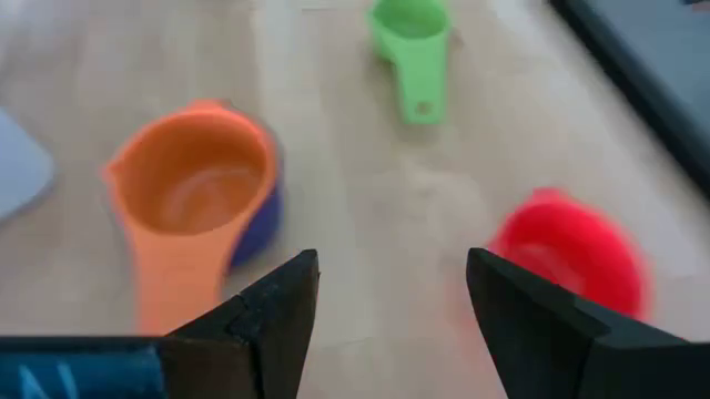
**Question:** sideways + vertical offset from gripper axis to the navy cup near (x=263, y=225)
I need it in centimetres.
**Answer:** The gripper should go 6.2 cm to the left and 2.6 cm down.

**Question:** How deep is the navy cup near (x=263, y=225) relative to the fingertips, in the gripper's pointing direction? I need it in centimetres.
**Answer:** About 8.5 cm, forward only.

